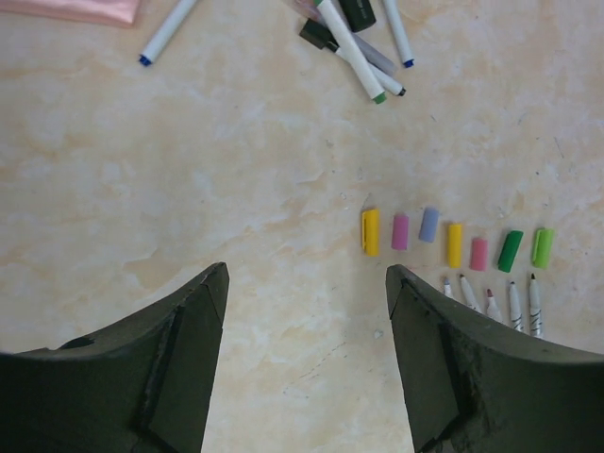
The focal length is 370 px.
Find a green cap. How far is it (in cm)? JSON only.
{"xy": [514, 236], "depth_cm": 35.7}
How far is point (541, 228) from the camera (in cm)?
37.9
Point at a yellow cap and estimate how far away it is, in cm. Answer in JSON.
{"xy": [370, 230], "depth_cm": 32.1}
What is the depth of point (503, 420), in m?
0.06
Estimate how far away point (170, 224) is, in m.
0.29
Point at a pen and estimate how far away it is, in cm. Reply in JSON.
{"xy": [533, 290], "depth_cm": 37.2}
